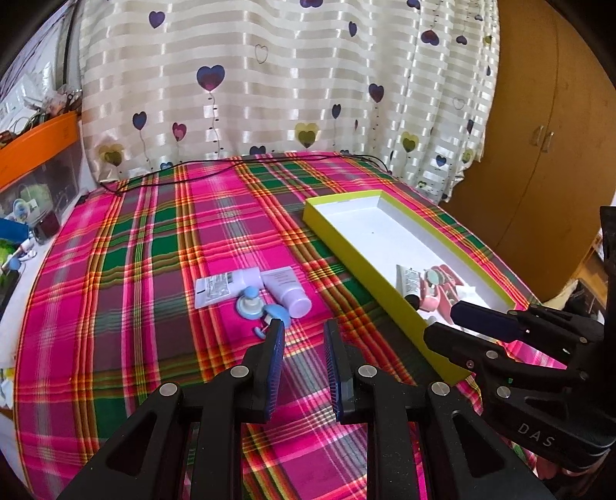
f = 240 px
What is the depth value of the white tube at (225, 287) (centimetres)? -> 21.0
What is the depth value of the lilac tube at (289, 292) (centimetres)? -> 20.8
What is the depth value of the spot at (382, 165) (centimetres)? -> 72.4
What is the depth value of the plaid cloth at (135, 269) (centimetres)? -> 22.9
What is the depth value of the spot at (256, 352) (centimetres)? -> 9.1
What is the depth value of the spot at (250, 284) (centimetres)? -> 21.5
